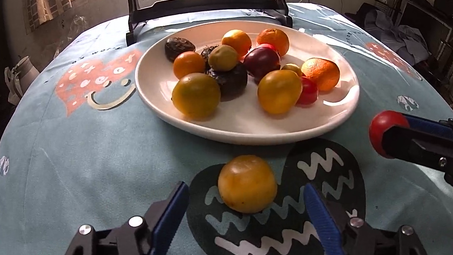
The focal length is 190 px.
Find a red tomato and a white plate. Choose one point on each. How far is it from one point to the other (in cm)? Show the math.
Red tomato: at (309, 96), depth ~ 17.5 cm
White plate: at (239, 120), depth ~ 16.9 cm
Offset across the image ~ 7.0 cm
Depth offset = 17.5 - 16.9 = 0.6 cm
Straight-line distance = sqrt(offset across the image**2 + depth offset**2) = sqrt(7.0**2 + 0.6**2) = 7.0 cm
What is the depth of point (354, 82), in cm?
18.3
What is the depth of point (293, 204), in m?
0.131
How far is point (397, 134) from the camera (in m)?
0.079
